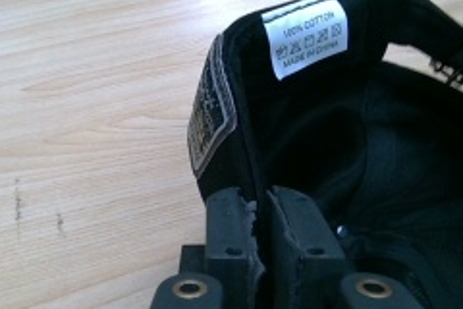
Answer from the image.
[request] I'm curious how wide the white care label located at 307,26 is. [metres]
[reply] My estimate is 0.024 metres.
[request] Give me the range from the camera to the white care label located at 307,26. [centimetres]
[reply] Close to 15.6 centimetres.
